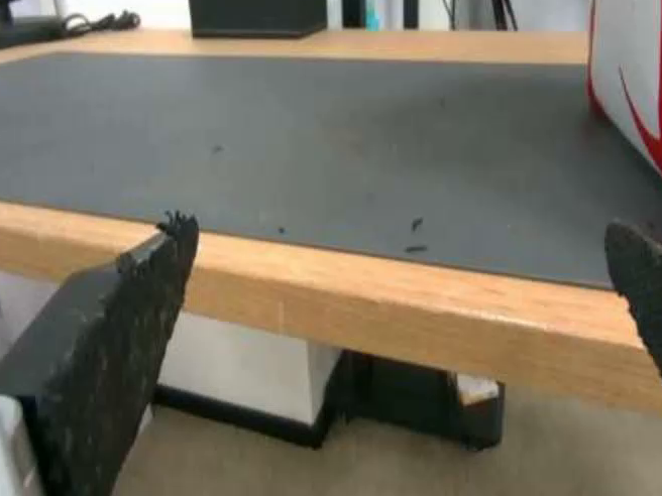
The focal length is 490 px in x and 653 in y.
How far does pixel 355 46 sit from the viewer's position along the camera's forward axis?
692 mm

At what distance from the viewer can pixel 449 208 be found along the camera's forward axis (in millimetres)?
283

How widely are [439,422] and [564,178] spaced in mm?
951

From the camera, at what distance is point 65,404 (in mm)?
77

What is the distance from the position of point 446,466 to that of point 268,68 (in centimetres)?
85.5

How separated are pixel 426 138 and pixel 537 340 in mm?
191

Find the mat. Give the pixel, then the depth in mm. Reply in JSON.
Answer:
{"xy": [283, 131], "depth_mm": 410}

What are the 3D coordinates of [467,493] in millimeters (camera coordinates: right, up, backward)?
(309, -416, -1096)

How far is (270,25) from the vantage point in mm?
777

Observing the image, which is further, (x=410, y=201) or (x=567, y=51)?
(x=567, y=51)

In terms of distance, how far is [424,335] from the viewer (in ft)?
0.753

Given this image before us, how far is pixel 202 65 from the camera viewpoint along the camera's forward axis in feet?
2.065

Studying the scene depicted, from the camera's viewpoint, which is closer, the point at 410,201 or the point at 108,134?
the point at 410,201

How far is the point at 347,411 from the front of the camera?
1276 mm

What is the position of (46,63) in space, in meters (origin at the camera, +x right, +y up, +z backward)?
(-0.407, 0.200, -0.726)

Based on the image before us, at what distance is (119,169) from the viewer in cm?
37.0

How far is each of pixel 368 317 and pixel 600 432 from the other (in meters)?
1.190
